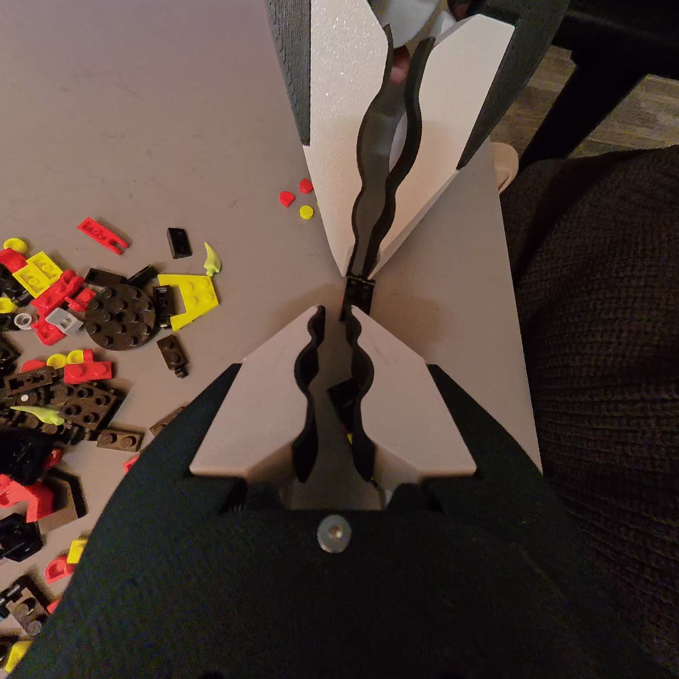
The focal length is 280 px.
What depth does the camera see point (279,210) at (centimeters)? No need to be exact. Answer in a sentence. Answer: The camera sees point (279,210) at a depth of 17 centimeters.
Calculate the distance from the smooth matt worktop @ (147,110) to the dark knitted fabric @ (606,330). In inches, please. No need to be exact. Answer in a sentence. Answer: The smooth matt worktop @ (147,110) and the dark knitted fabric @ (606,330) are 11 inches apart.
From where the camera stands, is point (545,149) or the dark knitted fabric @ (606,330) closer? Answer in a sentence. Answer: When point (545,149) and the dark knitted fabric @ (606,330) are compared by distance to the camera, the closer is the dark knitted fabric @ (606,330).
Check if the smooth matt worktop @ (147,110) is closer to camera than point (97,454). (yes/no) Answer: No.
